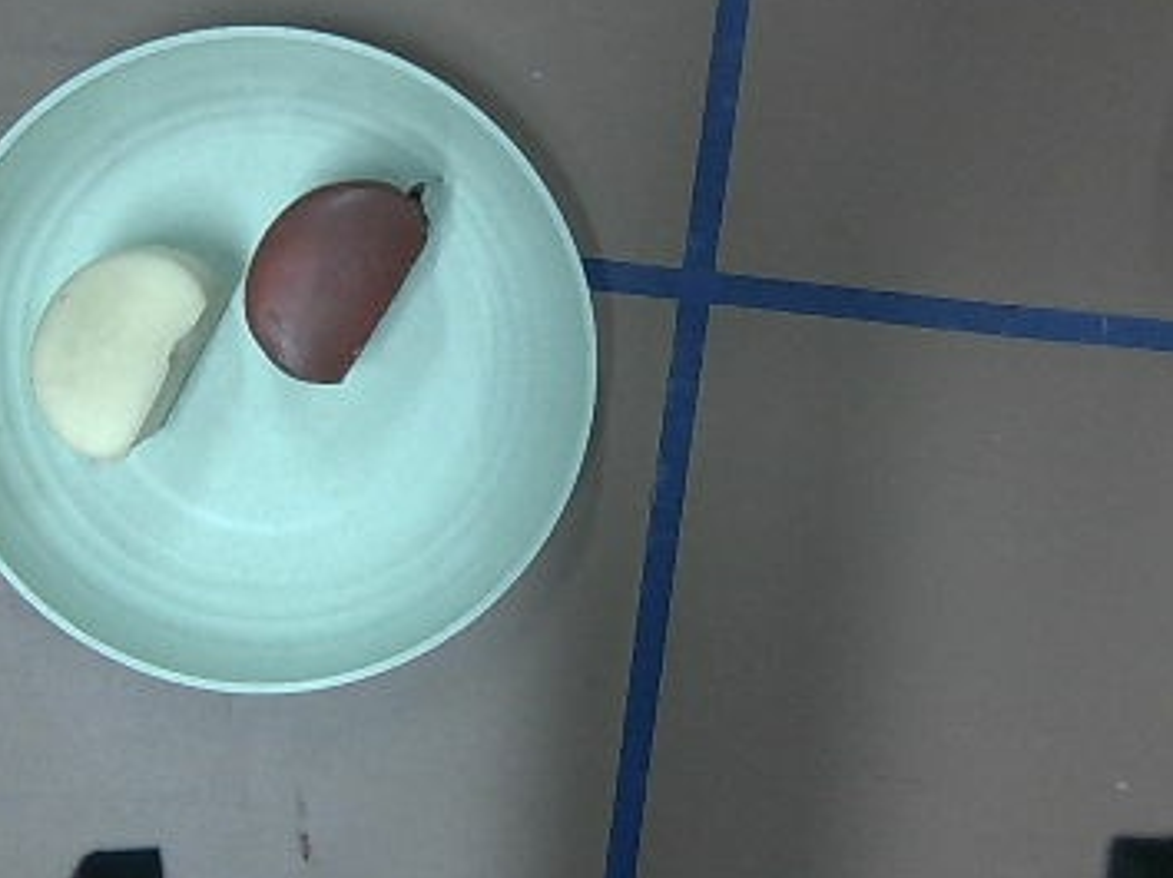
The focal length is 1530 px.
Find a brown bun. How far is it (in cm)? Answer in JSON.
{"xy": [323, 276], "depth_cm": 43.6}
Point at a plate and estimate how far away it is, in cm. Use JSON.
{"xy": [299, 574], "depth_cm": 48.2}
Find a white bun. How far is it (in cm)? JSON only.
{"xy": [120, 352], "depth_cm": 43.7}
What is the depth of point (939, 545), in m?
0.49
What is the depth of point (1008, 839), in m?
0.50
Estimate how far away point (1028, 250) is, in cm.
48.2
